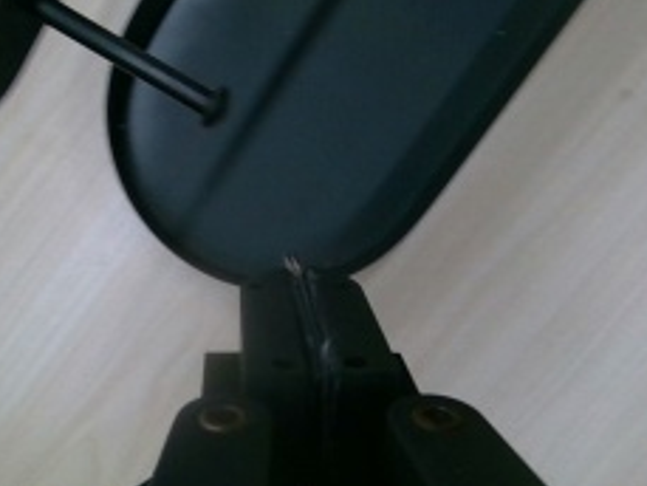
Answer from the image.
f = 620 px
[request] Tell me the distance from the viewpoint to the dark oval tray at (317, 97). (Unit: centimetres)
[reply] 29.5 centimetres
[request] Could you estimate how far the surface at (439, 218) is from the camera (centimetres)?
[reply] 30.6 centimetres
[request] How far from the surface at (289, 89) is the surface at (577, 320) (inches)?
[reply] 7.1 inches
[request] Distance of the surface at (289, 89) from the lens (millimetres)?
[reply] 293 millimetres
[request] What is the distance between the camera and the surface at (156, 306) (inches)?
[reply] 11.5 inches
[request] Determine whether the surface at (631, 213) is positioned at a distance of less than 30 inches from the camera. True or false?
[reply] true
